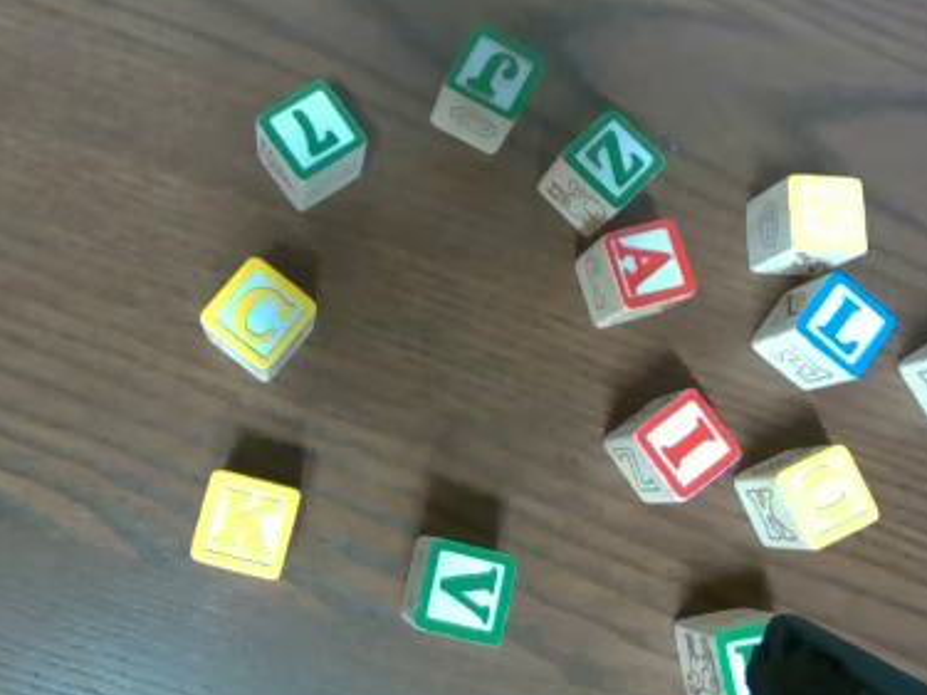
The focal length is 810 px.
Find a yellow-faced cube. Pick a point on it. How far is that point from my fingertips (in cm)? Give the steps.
Where the fingertips would meet: pixel (349, 663), depth ≈ 9.5 cm
Yellow-faced cube: pixel (248, 505), depth ≈ 26.3 cm
Ahead = object depth − fingertip depth = 26.3 − 9.5 = 16.8 cm
Right of the fingertips ≈ -3.5 cm
Down from the fingertips ≈ 0.8 cm
Distance = √(ahead² + right² + down²) = √(16.8² + (-3.5)² + 0.8²) = 17.2 cm
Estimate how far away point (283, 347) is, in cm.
27.3
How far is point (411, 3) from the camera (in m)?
0.332
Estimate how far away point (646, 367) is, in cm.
31.5
